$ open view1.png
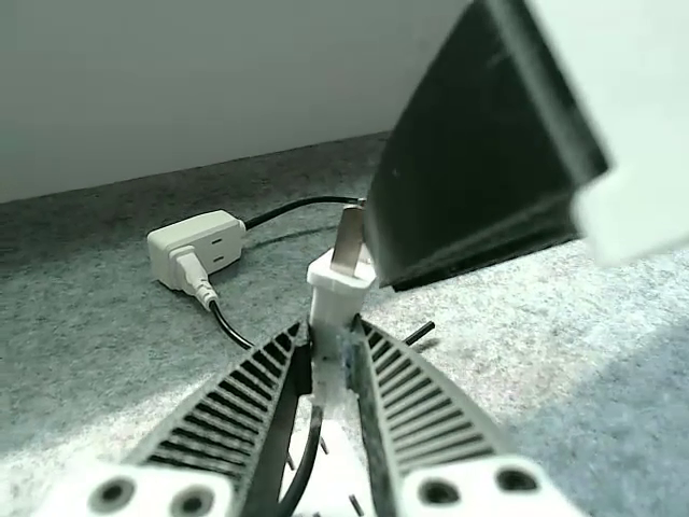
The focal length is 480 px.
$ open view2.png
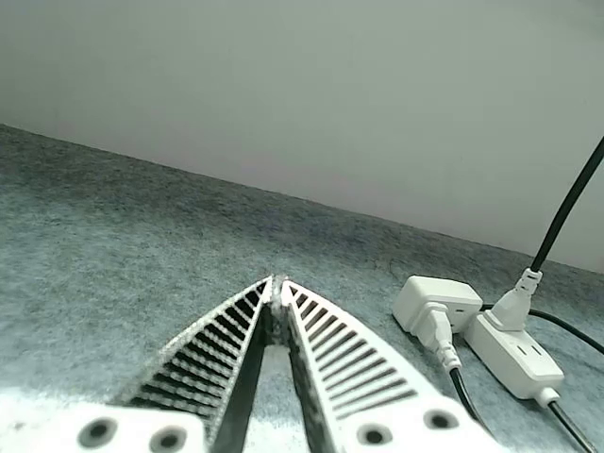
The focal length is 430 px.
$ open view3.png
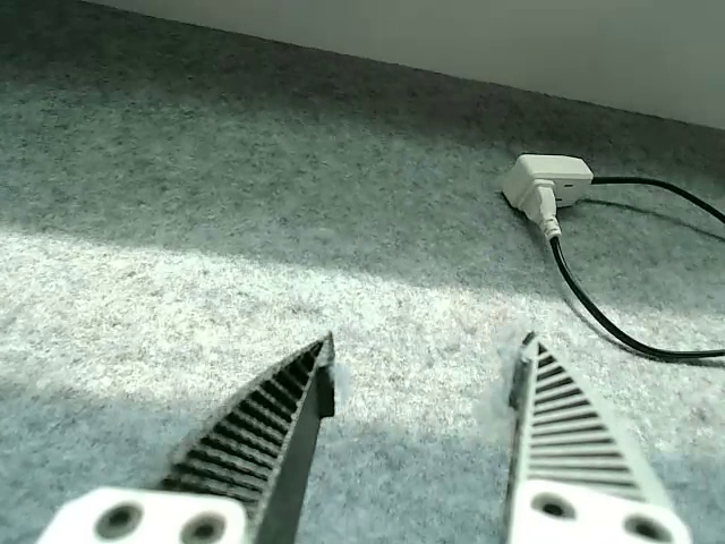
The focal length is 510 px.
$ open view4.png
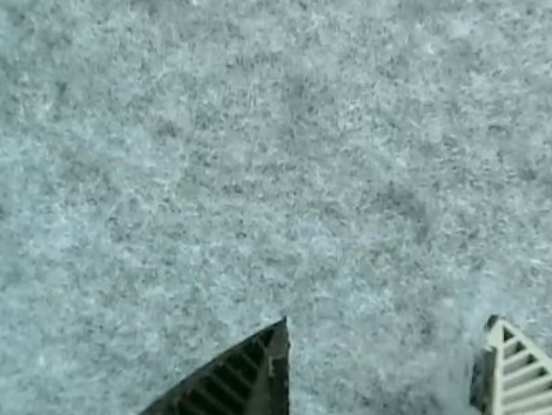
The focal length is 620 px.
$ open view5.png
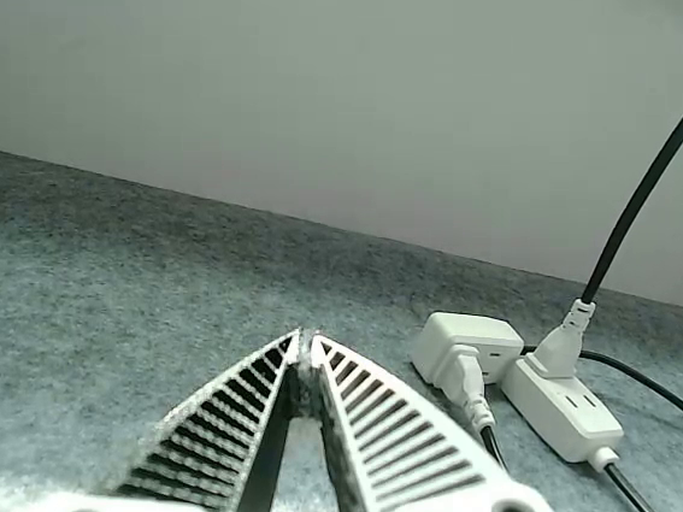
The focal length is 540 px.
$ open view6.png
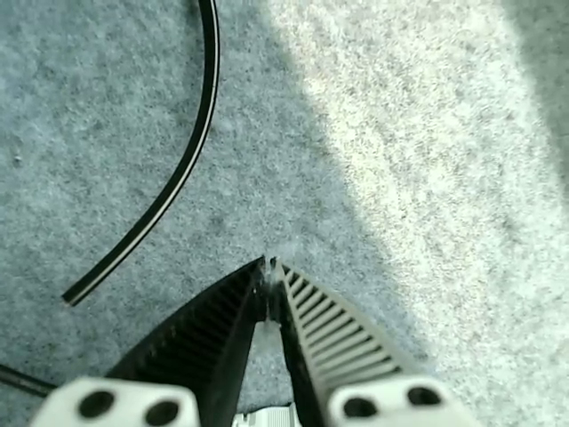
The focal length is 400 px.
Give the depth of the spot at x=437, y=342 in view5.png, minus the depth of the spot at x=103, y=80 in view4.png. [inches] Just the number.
3.6

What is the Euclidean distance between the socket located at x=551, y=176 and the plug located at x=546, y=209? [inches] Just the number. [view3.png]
0.9

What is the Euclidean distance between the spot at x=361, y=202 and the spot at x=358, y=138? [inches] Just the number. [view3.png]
2.5

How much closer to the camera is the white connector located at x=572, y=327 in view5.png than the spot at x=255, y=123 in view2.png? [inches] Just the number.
3.9

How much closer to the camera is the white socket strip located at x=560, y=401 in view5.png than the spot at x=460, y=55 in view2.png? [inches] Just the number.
4.0

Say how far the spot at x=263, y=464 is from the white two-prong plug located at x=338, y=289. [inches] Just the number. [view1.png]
1.7

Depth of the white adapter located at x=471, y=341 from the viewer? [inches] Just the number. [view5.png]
9.4

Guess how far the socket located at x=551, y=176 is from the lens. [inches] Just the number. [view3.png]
11.8

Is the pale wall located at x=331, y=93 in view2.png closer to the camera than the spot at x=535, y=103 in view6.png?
nope

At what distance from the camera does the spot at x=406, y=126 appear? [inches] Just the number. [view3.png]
14.1

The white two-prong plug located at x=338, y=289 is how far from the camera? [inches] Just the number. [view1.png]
4.5

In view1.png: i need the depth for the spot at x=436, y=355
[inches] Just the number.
8.9

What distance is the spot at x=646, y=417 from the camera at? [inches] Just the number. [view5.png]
11.2

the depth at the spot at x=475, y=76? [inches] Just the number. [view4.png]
5.3

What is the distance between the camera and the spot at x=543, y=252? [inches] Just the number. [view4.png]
5.1

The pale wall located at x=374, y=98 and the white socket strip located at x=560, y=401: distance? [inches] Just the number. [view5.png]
8.3

